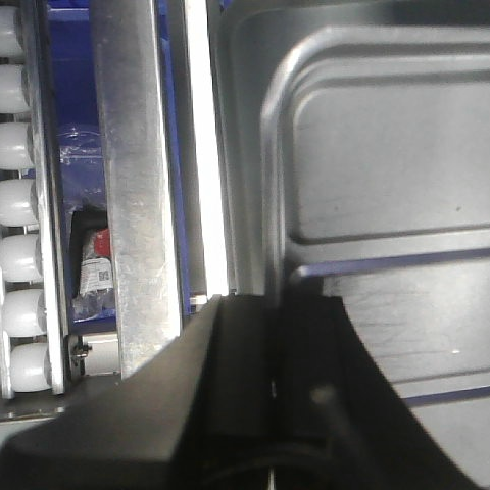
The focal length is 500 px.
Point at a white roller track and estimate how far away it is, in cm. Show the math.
Pixel: (11, 204)
Edges: (13, 180), (17, 226)
Size in pixels = √((17 − 13)² + (226 − 180)²) = 46 px
Actual size ≈ 3.0 cm
Depth = focal length × actual size / size in pixels = 500 × 3.0 / 46 = 32.6 cm
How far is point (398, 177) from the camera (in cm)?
12.3
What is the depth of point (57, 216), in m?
0.327
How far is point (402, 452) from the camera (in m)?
0.063
